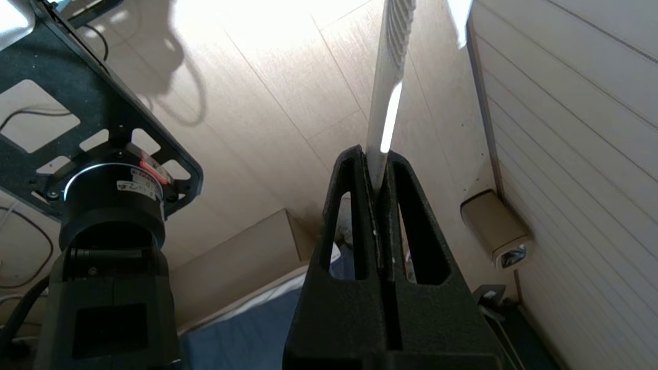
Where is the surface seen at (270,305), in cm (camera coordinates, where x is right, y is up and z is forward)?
(-17.7, -36.0, 121.5)

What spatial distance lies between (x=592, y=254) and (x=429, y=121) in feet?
2.07

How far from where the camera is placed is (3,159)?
1.215ft

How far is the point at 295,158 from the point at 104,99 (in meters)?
0.95

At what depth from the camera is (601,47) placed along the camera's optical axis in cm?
63.9

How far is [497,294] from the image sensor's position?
2566 mm

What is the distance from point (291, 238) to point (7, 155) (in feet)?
3.39

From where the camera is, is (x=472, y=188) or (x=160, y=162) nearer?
(x=160, y=162)

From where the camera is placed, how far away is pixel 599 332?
4.603ft

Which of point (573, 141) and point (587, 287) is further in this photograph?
point (587, 287)

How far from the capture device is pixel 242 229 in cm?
148.7

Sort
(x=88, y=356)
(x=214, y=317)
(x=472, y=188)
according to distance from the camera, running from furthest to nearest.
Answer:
(x=472, y=188) > (x=214, y=317) > (x=88, y=356)

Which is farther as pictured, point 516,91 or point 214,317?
point 214,317

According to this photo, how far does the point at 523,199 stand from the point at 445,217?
40.5cm

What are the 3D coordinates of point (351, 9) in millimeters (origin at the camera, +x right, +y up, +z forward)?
(57, 454, 1008)

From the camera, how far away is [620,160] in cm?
75.2

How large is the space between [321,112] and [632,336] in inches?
44.12

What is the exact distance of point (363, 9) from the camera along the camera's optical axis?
101.5 cm

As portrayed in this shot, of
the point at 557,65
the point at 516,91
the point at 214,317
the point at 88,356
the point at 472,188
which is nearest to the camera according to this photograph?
the point at 88,356

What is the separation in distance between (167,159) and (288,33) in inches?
27.16

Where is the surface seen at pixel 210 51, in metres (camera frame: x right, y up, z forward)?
(-0.302, 0.341, 1.005)

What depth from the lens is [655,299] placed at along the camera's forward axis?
902 millimetres

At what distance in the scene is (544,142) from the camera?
1.03 m
